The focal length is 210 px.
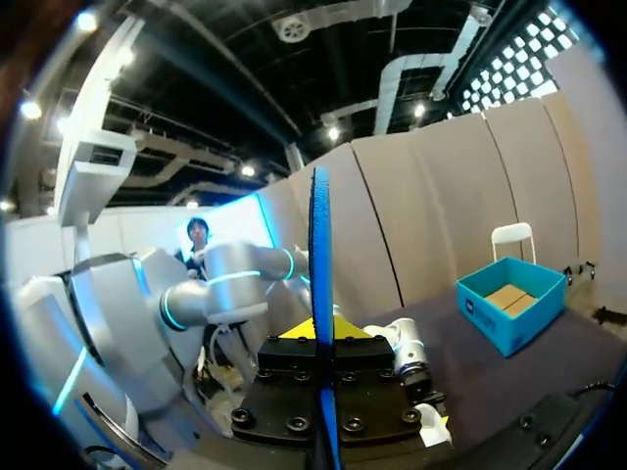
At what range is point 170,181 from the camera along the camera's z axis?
4232 millimetres

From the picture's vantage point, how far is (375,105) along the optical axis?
14.963ft

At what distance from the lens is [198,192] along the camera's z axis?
16.334 ft

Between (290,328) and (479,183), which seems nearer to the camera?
(479,183)

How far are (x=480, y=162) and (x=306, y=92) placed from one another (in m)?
4.16

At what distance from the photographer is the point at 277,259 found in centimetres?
53.9

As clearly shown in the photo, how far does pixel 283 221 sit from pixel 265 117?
3.67 m

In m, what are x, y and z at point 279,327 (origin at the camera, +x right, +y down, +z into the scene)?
(-0.575, 1.043, 2.282)

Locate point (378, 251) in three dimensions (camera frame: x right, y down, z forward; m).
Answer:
(0.430, 0.087, 1.701)

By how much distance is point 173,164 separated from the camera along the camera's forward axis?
3794 mm

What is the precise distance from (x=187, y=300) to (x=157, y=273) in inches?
6.07

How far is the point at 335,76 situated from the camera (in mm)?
3589

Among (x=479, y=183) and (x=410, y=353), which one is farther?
(x=479, y=183)

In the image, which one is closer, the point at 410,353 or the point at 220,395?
the point at 410,353

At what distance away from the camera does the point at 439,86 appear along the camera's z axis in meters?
3.78

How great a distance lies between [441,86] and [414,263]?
531.1cm

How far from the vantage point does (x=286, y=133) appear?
16.372 ft
